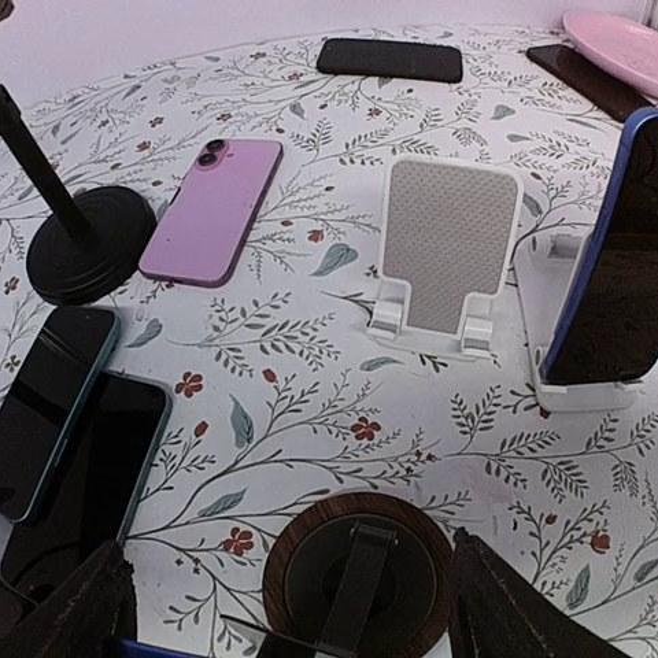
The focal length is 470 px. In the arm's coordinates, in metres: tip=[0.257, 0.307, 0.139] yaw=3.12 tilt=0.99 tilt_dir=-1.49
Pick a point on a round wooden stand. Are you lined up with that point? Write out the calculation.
Round wooden stand: pixel (359, 576)
Going straight down, the gripper lands at: (333, 571)
Error right in the picture ≈ 0.012 m
Error up in the picture ≈ -0.004 m
Picture right, in the arm's axes = (cos(yaw), sin(yaw)) = (cos(3.12), sin(3.12)) = (-1.000, 0.022)
Picture up, in the arm's axes = (-sin(yaw), cos(yaw)) = (-0.022, -1.000)
Move = error right × picture right + error up × picture up = 0.012 × (-1.000, 0.022) + (-0.004) × (-0.022, -1.000) = (-0.012, 0.004) m
Target = tip + move = (0.257, 0.307) + (-0.012, 0.004) = (0.245, 0.311) m
Length of the move = √((-0.012)² + 0.004²) = 0.013 m
Lined up (within 0.02 m)? 0.013 < 0.02, so yes
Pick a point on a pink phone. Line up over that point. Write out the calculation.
Pink phone: pixel (215, 206)
Going straight down, the gripper lands at: (333, 571)
Error right in the picture ≈ -0.070 m
Error up in the picture ≈ 0.243 m
Picture right, in the arm's axes = (cos(yaw), sin(yaw)) = (cos(3.12), sin(3.12)) = (-1.000, 0.022)
Picture up, in the arm's axes = (-sin(yaw), cos(yaw)) = (-0.022, -1.000)
Move = error right × picture right + error up × picture up = -0.070 × (-1.000, 0.022) + 0.243 × (-0.022, -1.000) = (0.065, -0.245) m
Target = tip + move = (0.257, 0.307) + (0.065, -0.245) = (0.322, 0.062) m
Length of the move = √(0.065² + (-0.245)²) = 0.253 m
Lined up before moving (within 0.02 m)? 0.253 ≥ 0.02, so no
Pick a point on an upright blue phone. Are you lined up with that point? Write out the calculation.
Upright blue phone: pixel (634, 247)
Going straight down, the gripper lands at: (333, 571)
Error right in the picture ≈ 0.137 m
Error up in the picture ≈ 0.098 m
Picture right, in the arm's axes = (cos(yaw), sin(yaw)) = (cos(3.12), sin(3.12)) = (-1.000, 0.022)
Picture up, in the arm's axes = (-sin(yaw), cos(yaw)) = (-0.022, -1.000)
Move = error right × picture right + error up × picture up = 0.137 × (-1.000, 0.022) + 0.098 × (-0.022, -1.000) = (-0.139, -0.095) m
Target = tip + move = (0.257, 0.307) + (-0.139, -0.095) = (0.118, 0.212) m
Length of the move = √((-0.139)² + (-0.095)²) = 0.168 m
Lined up (within 0.02 m)? 0.168 ≥ 0.02, so no
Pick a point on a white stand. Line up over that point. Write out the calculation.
White stand: pixel (446, 247)
Going straight down, the gripper lands at: (333, 571)
Error right in the picture ≈ 0.067 m
Error up in the picture ≈ 0.137 m
Picture right, in the arm's axes = (cos(yaw), sin(yaw)) = (cos(3.12), sin(3.12)) = (-1.000, 0.022)
Picture up, in the arm's axes = (-sin(yaw), cos(yaw)) = (-0.022, -1.000)
Move = error right × picture right + error up × picture up = 0.067 × (-1.000, 0.022) + 0.137 × (-0.022, -1.000) = (-0.070, -0.136) m
Target = tip + move = (0.257, 0.307) + (-0.070, -0.136) = (0.187, 0.171) m
Length of the move = √((-0.070)² + (-0.136)²) = 0.153 m
Lined up before moving (within 0.02 m)? 0.153 ≥ 0.02, so no
